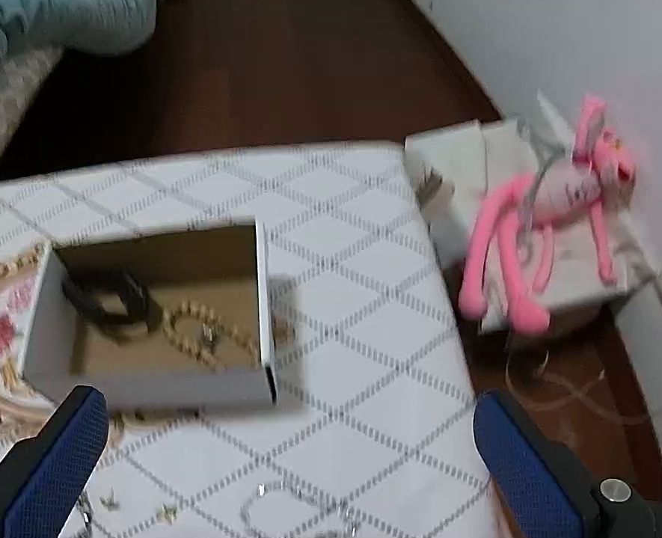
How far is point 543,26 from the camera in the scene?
2.768 ft

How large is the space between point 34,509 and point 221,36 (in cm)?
181.2

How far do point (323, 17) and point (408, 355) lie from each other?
170.5 centimetres

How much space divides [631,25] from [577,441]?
0.739m

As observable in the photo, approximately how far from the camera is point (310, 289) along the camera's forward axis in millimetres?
394

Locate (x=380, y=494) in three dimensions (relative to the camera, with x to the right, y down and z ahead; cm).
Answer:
(3.7, 15.8, 29.6)

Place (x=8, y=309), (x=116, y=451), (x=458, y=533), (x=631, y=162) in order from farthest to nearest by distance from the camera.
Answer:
(x=631, y=162) > (x=8, y=309) > (x=116, y=451) > (x=458, y=533)

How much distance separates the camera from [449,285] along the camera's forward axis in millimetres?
791

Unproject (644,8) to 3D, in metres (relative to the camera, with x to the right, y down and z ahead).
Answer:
(0.521, -0.412, 0.530)

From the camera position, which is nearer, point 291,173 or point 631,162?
point 291,173

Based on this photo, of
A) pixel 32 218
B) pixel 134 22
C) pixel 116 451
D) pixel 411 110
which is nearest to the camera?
pixel 116 451

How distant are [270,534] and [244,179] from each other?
0.342 metres

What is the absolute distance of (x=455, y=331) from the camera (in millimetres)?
376

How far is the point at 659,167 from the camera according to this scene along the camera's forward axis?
607 millimetres

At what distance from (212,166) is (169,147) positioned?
31.40 inches

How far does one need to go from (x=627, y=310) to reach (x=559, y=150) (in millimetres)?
329

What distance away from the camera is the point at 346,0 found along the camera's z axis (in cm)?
179.7

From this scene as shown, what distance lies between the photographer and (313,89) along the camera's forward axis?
4.421 ft

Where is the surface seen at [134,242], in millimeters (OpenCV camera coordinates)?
(-154, -21, 339)

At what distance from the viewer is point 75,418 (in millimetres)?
84

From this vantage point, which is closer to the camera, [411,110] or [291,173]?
[291,173]

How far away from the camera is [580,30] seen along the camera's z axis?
717 mm

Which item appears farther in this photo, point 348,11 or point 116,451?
point 348,11
